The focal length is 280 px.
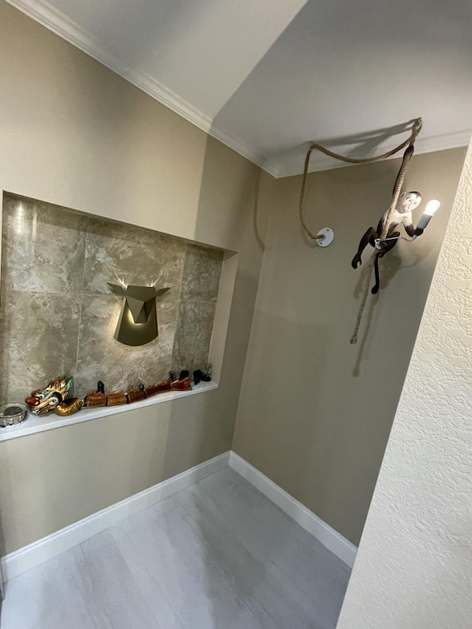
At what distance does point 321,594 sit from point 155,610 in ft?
2.67

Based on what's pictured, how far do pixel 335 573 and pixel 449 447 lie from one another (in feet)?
5.19

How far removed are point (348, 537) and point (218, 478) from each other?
910mm

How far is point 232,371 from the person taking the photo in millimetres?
2029

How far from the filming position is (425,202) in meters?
1.33

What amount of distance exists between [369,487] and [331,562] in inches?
20.2

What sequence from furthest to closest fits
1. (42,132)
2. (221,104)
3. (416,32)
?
(221,104) > (42,132) > (416,32)

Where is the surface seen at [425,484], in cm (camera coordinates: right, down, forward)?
(33, 30, 49)

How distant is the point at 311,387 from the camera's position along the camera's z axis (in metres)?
1.71

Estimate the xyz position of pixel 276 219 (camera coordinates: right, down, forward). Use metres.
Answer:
(0.27, -0.64, 1.92)

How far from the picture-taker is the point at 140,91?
1.20m

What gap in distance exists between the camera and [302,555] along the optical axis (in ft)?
5.12

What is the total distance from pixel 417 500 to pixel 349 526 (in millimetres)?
1411

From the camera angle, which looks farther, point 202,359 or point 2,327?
point 202,359

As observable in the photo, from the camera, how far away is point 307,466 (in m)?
1.74

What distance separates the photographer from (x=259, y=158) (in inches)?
69.2

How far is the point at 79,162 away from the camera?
43.1 inches

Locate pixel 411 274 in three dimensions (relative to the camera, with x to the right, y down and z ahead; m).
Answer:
(0.84, -0.19, 1.36)

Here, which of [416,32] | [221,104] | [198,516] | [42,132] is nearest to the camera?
[416,32]

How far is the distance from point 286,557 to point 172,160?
2.20 m

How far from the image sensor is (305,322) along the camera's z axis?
69.1 inches

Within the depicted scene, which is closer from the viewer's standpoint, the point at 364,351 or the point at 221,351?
the point at 364,351

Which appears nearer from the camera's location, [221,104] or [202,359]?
[221,104]
